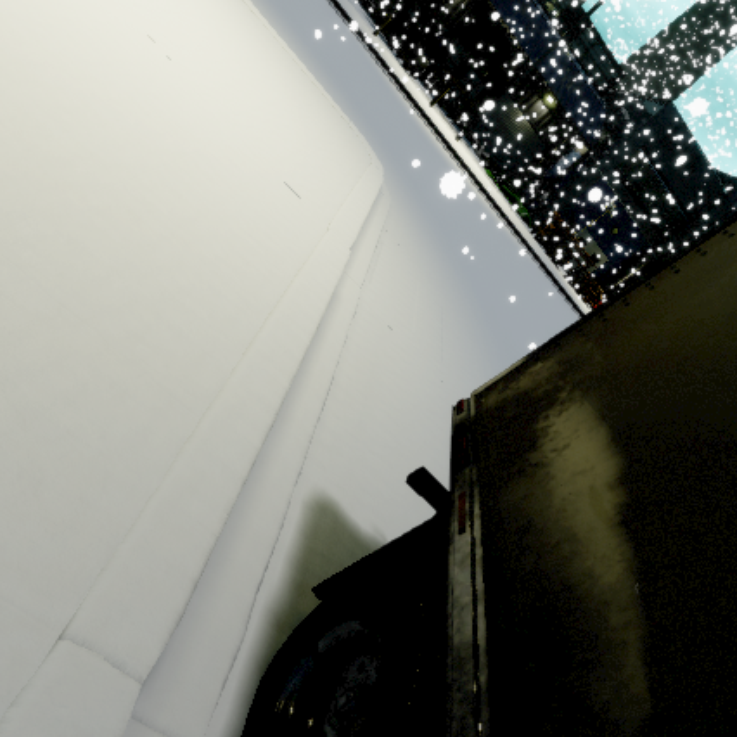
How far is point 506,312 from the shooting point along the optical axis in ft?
42.9

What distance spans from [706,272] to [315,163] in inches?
226

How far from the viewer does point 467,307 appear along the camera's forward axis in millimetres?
10337

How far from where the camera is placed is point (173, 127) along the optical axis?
4676mm

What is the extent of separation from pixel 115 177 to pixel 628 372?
3219 mm

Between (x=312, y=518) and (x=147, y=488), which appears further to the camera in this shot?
(x=312, y=518)

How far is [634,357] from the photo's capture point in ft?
7.47

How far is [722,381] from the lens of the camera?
71.7 inches

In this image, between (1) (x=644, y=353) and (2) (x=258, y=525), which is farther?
(2) (x=258, y=525)

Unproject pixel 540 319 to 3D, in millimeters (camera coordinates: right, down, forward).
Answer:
(5159, -1413, 16850)

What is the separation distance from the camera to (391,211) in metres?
10.1

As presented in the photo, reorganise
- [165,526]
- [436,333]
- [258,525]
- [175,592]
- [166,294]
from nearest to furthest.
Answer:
[175,592], [165,526], [258,525], [166,294], [436,333]

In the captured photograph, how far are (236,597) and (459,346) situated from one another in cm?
626

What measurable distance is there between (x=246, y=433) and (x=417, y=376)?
356 cm

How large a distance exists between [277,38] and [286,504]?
30.2 feet

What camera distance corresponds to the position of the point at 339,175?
25.5 feet

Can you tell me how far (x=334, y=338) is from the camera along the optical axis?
16.6 feet

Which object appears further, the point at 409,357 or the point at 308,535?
the point at 409,357

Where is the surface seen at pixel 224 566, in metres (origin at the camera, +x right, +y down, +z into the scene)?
(-0.71, 0.97, 2.62)

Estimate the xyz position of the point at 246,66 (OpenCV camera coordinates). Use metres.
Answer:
(-1.58, -3.85, 7.43)

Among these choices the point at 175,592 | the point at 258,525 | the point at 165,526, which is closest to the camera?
the point at 175,592

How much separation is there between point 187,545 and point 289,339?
1.92 metres

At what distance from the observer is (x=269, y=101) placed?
7276 mm
